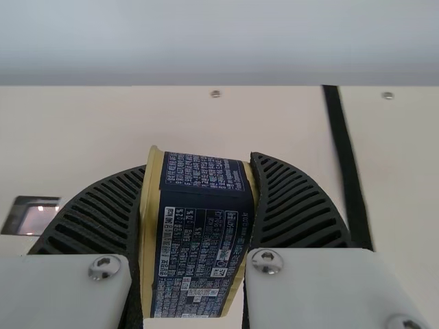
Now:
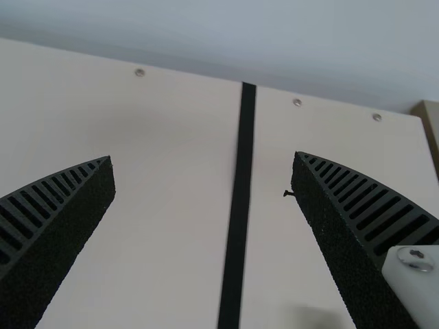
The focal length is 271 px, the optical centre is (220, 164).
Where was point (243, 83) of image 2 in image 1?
[324, 86]
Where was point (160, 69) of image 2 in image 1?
[234, 87]
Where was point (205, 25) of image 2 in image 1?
[276, 35]
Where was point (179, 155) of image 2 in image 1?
hidden
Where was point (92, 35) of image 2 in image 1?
[164, 67]
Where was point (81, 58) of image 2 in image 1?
[157, 91]
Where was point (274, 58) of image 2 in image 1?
[352, 54]
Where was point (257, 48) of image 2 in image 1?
[333, 47]
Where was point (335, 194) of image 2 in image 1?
on the gripper
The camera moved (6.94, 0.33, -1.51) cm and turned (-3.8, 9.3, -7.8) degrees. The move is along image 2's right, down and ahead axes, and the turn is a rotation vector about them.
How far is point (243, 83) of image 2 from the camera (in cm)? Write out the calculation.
Same point in image 1: (324, 86)
Lens distortion: small
Without the rotation = (324, 86) rotated by (3.8, -9.3, 7.8) degrees = (288, 82)
Disparity in x = 288 − 243 = 45 px
Pixels from centre = 288 − 220 = 68 px
Depth = (focal length × move right − pixels from centre × move ahead) ÷ disparity = (271 × 6.94 − 68 × (-1.51)) ÷ 45 = (1880.74 − (-102.68)) ÷ 45 = 1983.42 ÷ 45 = 44.1 cm
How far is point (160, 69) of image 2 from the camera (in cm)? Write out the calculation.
Same point in image 1: (234, 87)
Lens distortion: small
Without the rotation = (234, 87) rotated by (3.8, -9.3, 7.8) degrees = (202, 67)
Disparity in x = 202 − 160 = 42 px
Pixels from centre = 202 − 220 = -18 px
Depth = (focal length × move right − pixels from centre × move ahead) ÷ disparity = (271 × 6.94 − (-18) × (-1.51)) ÷ 42 = (1880.74 − 27.18) ÷ 42 = 1853.56 ÷ 42 = 44.1 cm
